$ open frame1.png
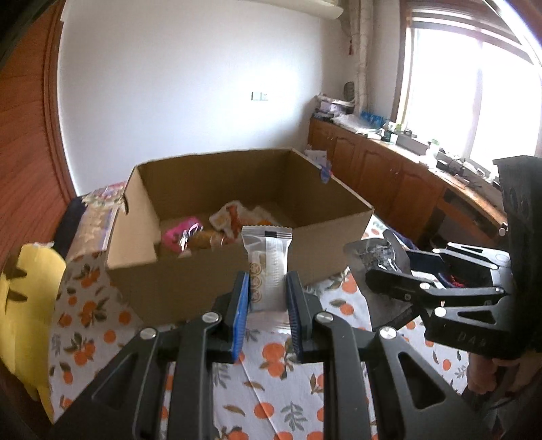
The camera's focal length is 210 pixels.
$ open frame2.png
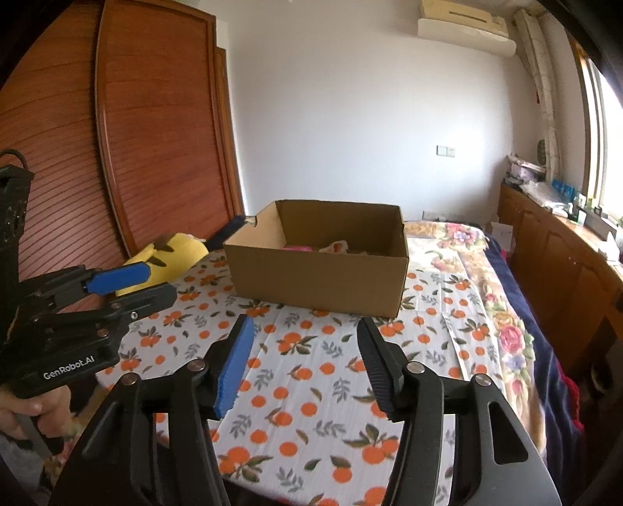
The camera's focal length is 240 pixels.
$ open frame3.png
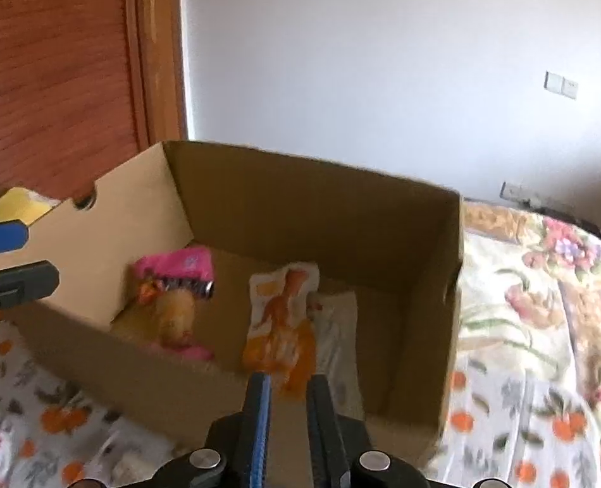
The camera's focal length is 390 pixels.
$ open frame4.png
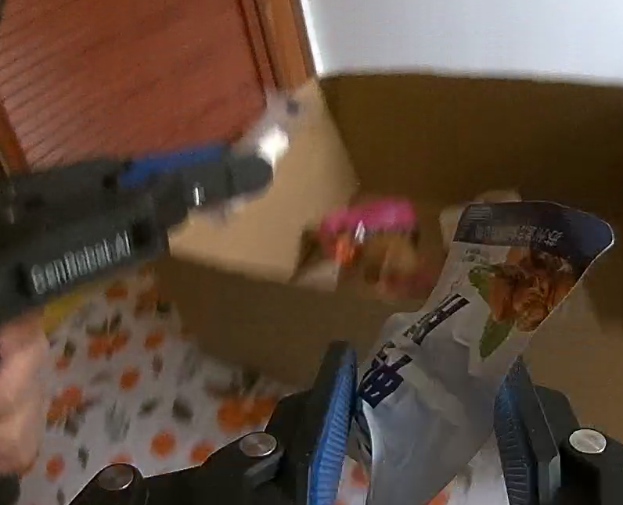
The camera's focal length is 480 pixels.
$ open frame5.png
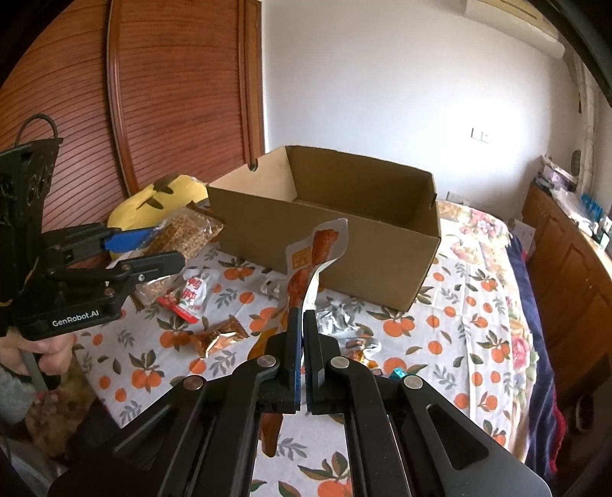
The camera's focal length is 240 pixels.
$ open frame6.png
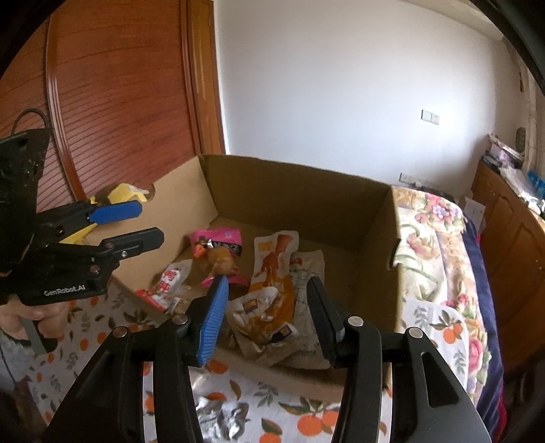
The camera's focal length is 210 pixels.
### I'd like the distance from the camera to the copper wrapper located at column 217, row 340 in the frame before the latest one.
9.3 inches.

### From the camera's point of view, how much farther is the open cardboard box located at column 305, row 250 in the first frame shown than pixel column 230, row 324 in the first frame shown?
5.9 inches.

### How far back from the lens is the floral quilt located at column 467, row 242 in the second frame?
42.5 inches.

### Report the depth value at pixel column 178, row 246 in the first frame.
11.5 inches.

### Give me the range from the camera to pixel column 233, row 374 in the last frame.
7.0 inches.

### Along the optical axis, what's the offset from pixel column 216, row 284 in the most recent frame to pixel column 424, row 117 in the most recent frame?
41.4 inches.

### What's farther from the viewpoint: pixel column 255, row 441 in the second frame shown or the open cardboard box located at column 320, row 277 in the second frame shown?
The open cardboard box located at column 320, row 277 in the second frame shown.

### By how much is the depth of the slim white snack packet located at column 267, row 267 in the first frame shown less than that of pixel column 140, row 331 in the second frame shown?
10.1 inches.

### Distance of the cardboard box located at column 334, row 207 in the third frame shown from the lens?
14.1 inches.

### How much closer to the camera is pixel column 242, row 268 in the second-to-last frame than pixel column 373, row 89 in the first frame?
46.2 inches.

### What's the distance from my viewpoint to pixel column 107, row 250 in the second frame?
25.4 inches.

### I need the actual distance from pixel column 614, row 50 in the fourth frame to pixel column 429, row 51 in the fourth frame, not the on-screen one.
31.6 inches.

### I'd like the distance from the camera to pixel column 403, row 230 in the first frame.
51.1 inches.

